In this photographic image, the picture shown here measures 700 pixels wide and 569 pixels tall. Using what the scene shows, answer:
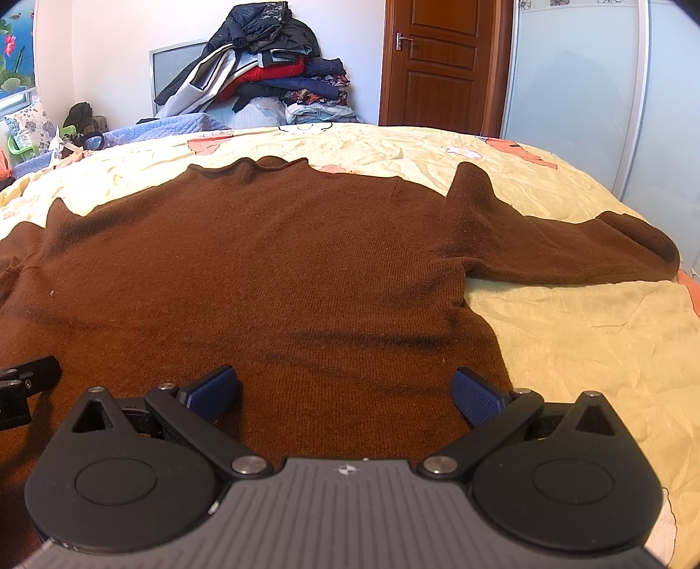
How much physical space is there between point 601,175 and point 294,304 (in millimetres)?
941

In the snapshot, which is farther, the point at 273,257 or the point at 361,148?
the point at 361,148

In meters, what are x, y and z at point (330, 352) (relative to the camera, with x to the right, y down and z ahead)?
(-0.008, 0.027, 0.154)

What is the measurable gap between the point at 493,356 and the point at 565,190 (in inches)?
14.82

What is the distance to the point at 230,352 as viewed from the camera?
0.498ft

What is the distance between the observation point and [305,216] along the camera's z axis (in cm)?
25.9

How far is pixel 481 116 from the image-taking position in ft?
7.08

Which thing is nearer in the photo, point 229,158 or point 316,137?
point 229,158

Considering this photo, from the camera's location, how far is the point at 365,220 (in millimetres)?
256

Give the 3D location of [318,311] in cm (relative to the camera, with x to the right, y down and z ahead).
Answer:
(-1.5, 0.9, 17.4)

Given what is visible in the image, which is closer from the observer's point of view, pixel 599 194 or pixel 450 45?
pixel 599 194

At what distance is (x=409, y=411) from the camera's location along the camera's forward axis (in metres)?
0.13

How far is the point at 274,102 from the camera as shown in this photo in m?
1.67

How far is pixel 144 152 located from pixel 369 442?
2.053 feet

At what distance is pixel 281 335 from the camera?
16.1 cm

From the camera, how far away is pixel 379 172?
0.37 metres

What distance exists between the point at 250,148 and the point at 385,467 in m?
0.50

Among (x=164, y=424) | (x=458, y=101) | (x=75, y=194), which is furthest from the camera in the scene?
(x=458, y=101)

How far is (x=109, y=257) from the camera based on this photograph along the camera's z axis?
0.22m

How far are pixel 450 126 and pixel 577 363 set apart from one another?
8.370ft

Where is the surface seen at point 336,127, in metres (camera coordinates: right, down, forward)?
(-0.019, -0.323, 0.573)

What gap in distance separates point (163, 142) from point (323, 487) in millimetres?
731

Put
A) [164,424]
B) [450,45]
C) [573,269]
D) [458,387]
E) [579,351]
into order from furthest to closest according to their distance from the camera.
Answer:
[450,45] → [573,269] → [579,351] → [458,387] → [164,424]
